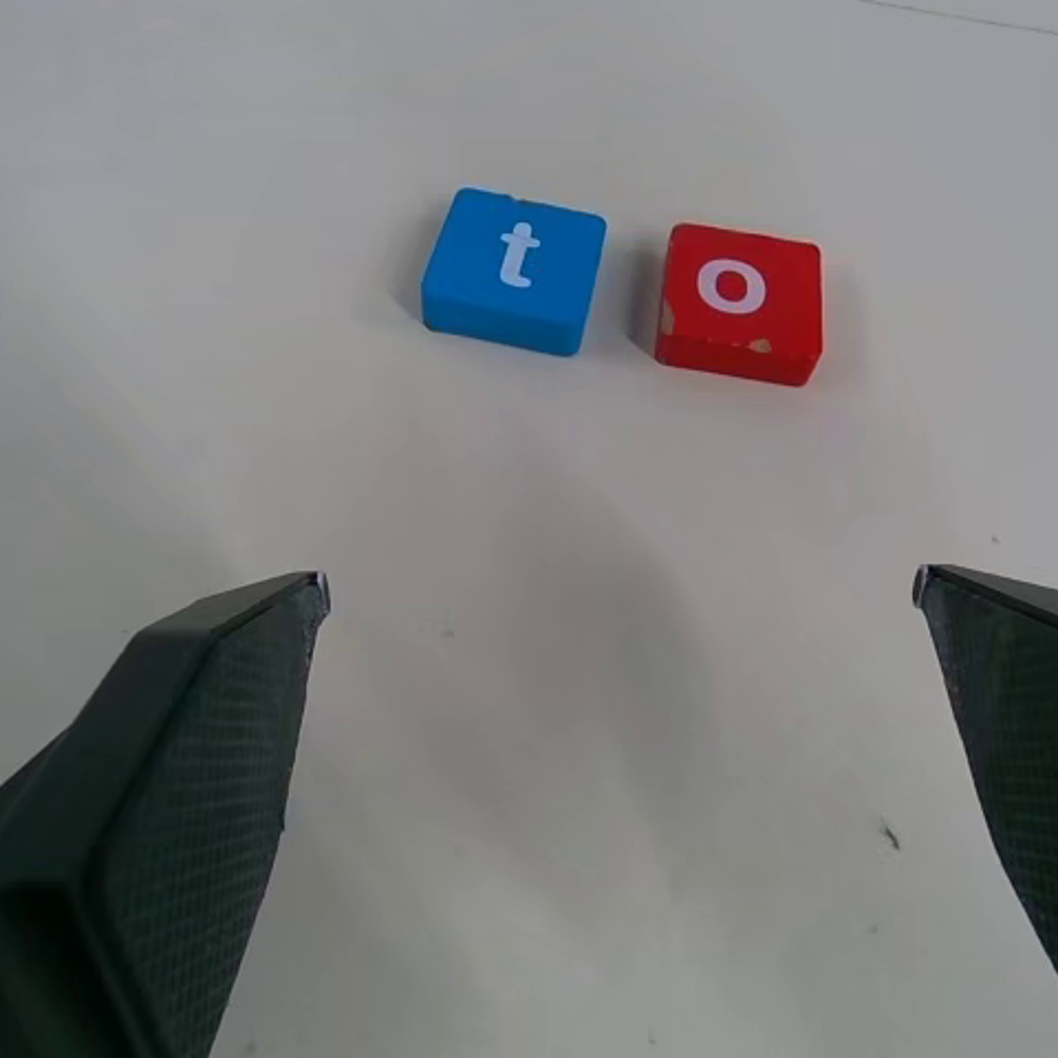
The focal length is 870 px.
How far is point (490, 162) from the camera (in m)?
0.20
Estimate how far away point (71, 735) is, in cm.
6.4
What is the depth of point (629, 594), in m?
0.15
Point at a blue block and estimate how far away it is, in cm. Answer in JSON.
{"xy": [514, 263], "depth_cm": 16.8}
